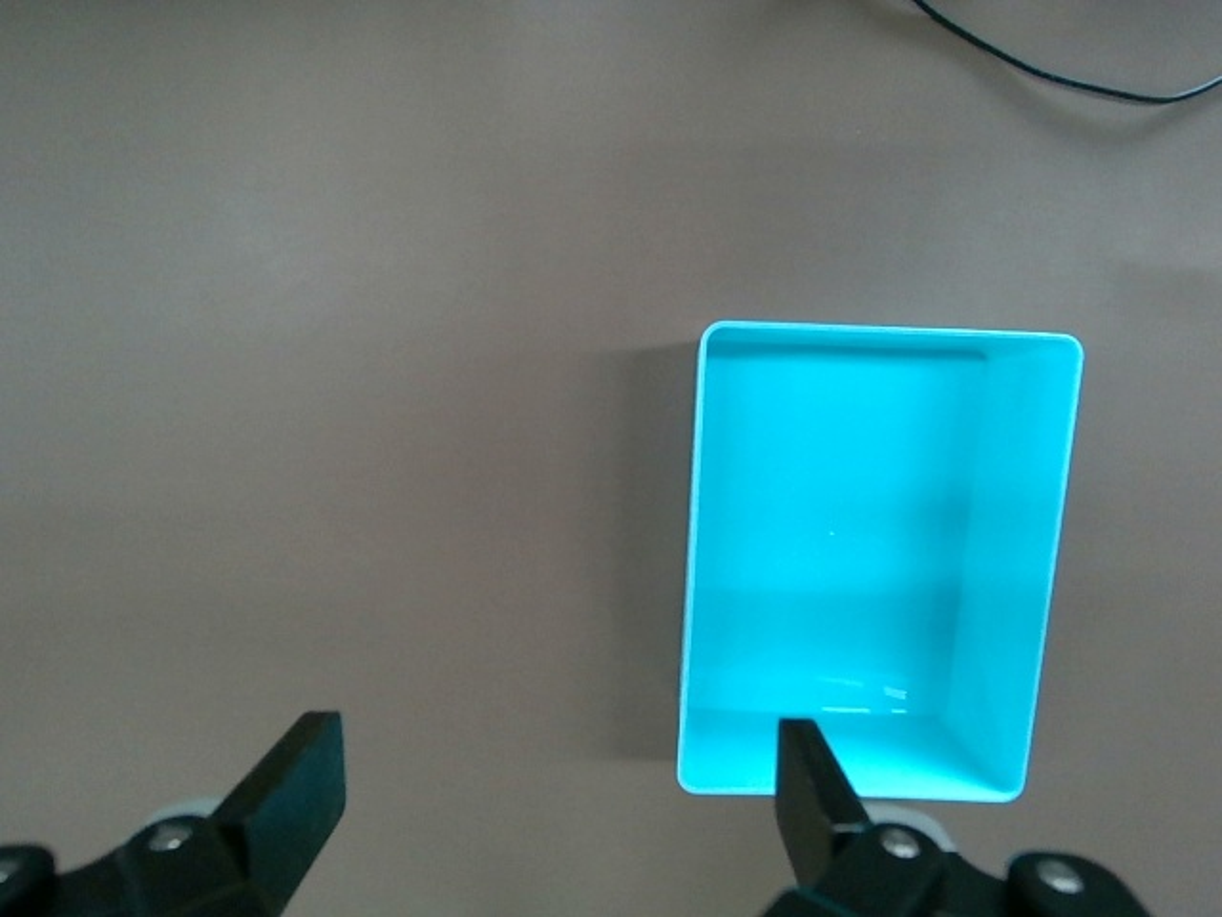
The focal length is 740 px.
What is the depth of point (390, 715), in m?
0.607
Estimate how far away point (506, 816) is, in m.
0.622
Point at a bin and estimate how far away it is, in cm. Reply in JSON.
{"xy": [869, 554], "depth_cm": 58.5}
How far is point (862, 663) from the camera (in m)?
0.600
